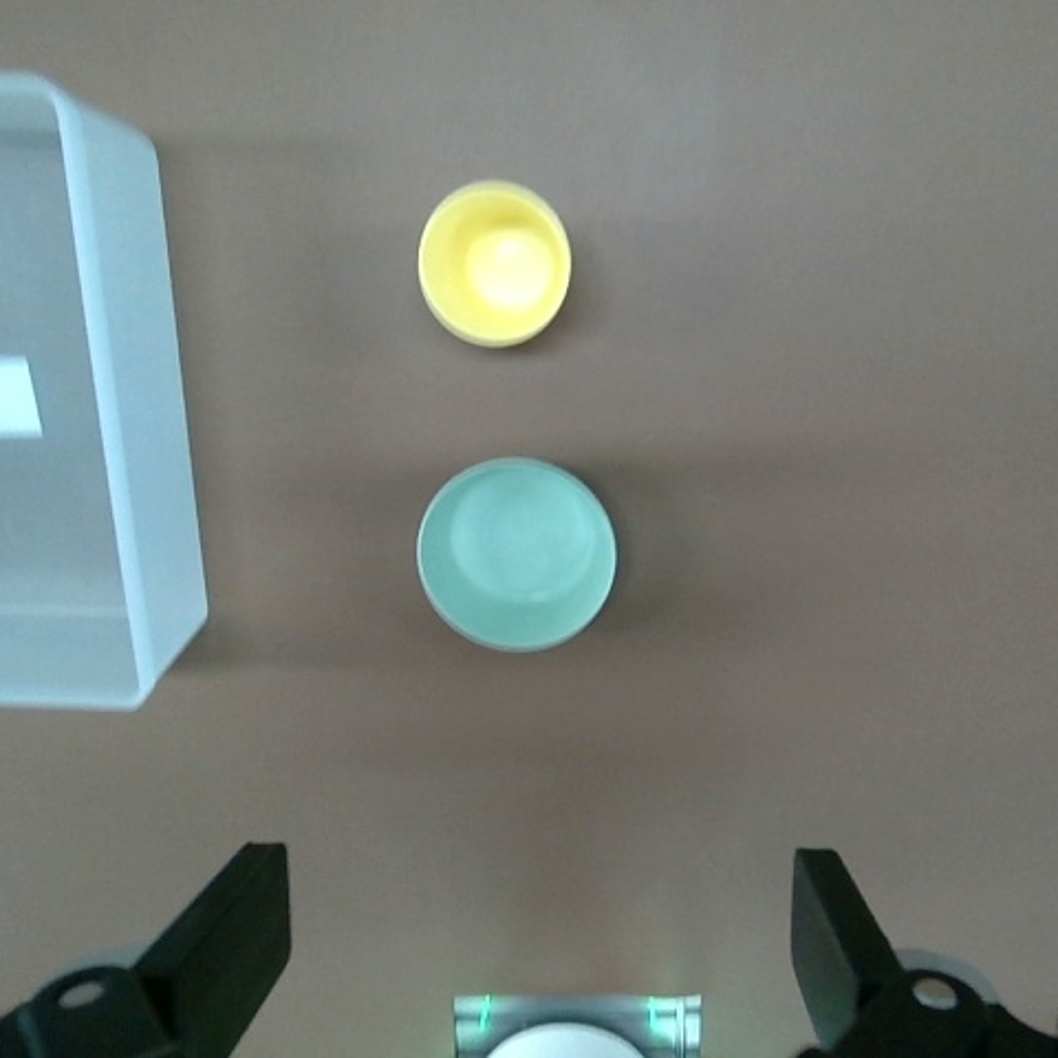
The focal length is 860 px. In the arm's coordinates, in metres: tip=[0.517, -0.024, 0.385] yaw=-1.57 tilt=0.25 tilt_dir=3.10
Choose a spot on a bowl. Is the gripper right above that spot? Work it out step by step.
Bowl: pixel (492, 258)
Where the gripper would land: (588, 429)
Offset right in the image ≈ -0.053 m
Offset up in the image ≈ 0.105 m
Image right, in the arm's axes = (cos(yaw), sin(yaw)) = (cos(-1.57), sin(-1.57)) = (0.001, -1.000)
Image up, in the arm's axes = (-sin(yaw), cos(yaw)) = (1.000, 0.001)
Move = offset right × image right + offset up × image up = -0.053 × (0.001, -1.000) + 0.105 × (1.000, 0.001) = (0.105, 0.053) m
Goal = tip + move = (0.517, -0.024) + (0.105, 0.053) = (0.622, 0.029) m
Distance to move = √(0.105² + 0.053²) = 0.118 m
Lined up (within 0.02 m)? 0.118 ≥ 0.02, so no
